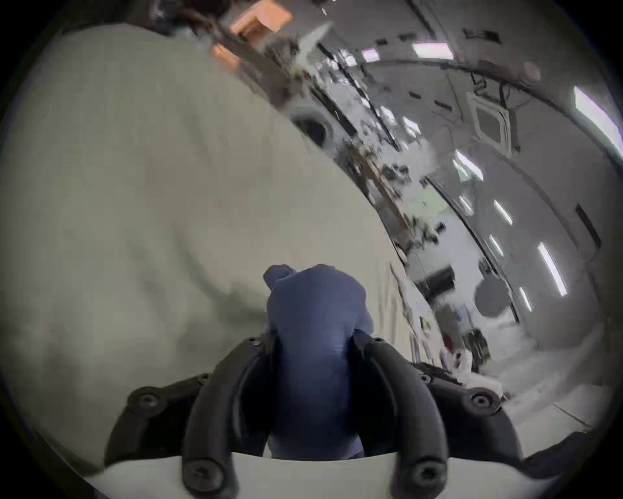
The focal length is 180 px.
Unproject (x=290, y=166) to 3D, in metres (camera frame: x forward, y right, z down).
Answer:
(0.449, -0.055, -0.219)

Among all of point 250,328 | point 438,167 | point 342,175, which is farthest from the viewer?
point 438,167

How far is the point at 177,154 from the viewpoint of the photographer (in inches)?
6.91

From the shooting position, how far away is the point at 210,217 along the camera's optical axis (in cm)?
19.0

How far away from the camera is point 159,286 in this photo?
11.7 cm

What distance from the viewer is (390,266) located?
76.9 centimetres

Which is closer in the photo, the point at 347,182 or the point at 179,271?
the point at 179,271

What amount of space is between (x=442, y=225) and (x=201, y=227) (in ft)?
15.390

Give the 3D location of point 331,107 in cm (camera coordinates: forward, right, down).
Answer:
(117.7, 15.5, -112.9)

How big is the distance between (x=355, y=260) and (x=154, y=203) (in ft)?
1.463

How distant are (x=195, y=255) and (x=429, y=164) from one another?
814.0 centimetres

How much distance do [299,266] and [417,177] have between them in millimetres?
7887

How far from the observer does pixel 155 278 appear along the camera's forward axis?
11.7 cm

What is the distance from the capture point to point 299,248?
30.6 cm

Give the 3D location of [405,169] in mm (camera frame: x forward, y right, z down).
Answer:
(4049, 2397, -2069)

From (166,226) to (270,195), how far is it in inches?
7.70

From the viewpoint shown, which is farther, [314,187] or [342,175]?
[342,175]

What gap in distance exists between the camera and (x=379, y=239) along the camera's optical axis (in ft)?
2.902

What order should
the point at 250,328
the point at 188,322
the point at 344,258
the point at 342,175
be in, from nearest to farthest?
the point at 188,322 < the point at 250,328 < the point at 344,258 < the point at 342,175

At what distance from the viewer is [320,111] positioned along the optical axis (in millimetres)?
1202

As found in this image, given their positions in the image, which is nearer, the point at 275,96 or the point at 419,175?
the point at 275,96

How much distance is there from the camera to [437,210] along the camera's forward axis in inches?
172.54

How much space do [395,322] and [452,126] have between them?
26.785ft
